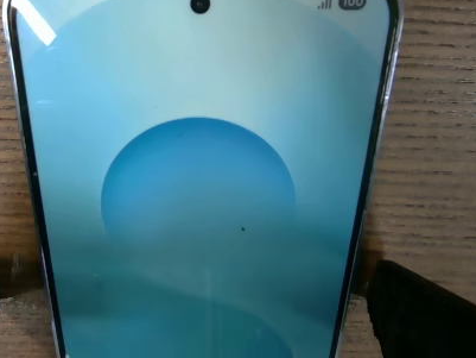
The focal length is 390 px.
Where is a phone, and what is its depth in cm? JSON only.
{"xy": [203, 76], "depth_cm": 7.2}
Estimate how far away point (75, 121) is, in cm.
7.6
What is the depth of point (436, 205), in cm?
9.1
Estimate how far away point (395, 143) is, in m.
0.09
